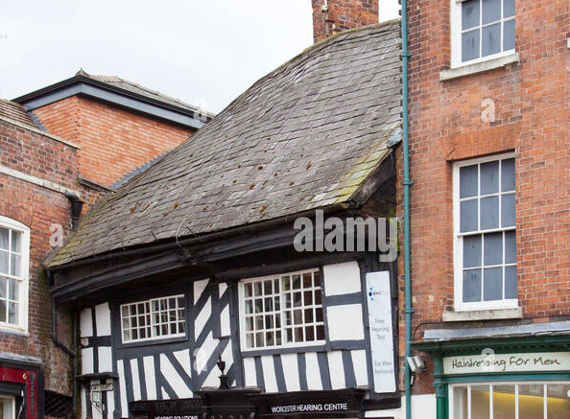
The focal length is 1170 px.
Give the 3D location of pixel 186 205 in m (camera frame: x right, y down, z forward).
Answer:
(-1.69, -0.06, 20.25)

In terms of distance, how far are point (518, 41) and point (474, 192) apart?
2.04 meters

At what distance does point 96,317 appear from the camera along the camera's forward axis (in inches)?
874

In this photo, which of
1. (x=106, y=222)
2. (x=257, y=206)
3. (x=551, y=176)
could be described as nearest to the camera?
(x=551, y=176)

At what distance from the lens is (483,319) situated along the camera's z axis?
1496cm

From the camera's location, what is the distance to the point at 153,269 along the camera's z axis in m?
20.1

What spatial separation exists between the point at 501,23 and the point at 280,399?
6.67m

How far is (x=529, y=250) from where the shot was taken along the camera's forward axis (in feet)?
47.6

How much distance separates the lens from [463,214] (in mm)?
15657

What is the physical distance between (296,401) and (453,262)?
3.76 metres

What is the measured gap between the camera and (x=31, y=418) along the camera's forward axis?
21591mm

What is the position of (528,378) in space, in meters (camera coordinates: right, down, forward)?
(3.04, 2.10, 14.35)

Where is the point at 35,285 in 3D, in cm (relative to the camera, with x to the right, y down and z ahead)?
(-468, 144, 2221)

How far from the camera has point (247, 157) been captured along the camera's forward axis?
2042 cm

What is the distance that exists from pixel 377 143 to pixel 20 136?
809cm

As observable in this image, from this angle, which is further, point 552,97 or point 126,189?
point 126,189

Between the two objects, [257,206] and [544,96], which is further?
[257,206]

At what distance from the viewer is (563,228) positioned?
14.1m

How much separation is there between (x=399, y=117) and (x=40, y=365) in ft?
28.7

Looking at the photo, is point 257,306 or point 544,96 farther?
point 257,306

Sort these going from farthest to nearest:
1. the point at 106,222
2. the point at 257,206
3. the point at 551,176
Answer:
the point at 106,222
the point at 257,206
the point at 551,176

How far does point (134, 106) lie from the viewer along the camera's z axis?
2603 cm

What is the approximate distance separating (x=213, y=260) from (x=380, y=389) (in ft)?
12.6
